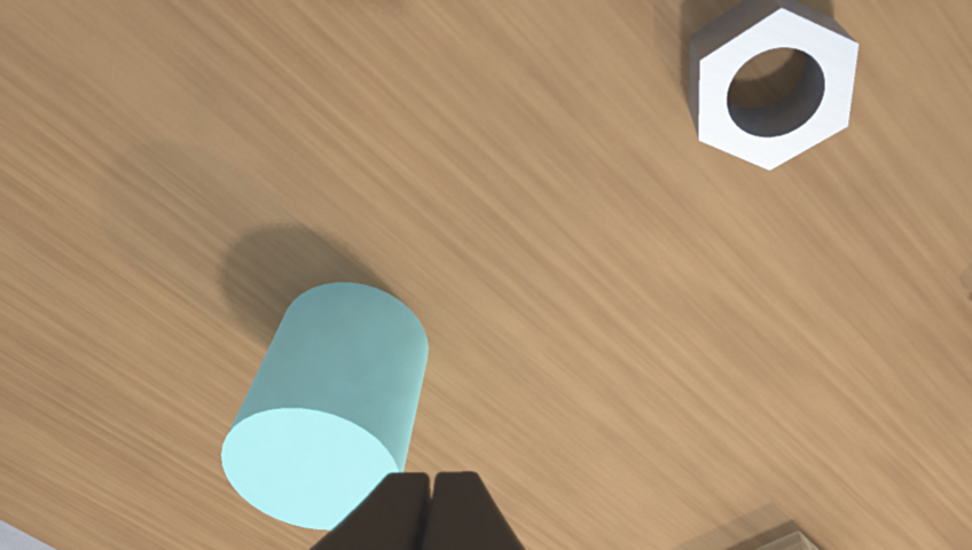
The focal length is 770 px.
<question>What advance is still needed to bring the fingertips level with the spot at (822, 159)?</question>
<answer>Around 9.6 cm forward.</answer>
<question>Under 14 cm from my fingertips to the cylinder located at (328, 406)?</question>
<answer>Yes</answer>
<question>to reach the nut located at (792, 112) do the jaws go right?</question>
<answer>Yes</answer>
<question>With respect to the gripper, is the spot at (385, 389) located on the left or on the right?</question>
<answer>I'm going with left.</answer>
